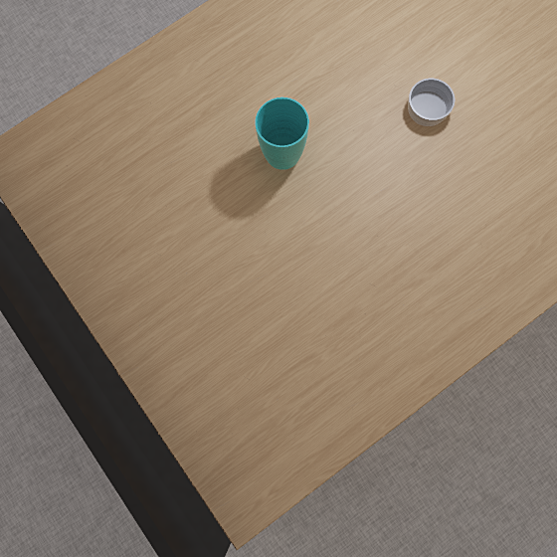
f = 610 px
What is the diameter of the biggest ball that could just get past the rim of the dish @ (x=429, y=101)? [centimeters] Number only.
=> 7.6
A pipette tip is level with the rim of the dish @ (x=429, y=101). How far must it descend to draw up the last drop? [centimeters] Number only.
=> 3.4
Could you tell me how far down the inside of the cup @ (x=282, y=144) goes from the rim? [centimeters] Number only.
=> 12.3
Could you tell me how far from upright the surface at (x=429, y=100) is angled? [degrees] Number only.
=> 90
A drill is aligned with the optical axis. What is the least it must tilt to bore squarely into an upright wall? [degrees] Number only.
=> 78
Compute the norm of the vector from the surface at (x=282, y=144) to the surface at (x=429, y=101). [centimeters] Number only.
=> 28.5
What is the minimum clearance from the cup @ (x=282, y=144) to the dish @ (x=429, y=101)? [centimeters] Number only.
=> 20.2
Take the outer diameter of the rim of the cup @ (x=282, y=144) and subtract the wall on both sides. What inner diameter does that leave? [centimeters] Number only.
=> 8.3
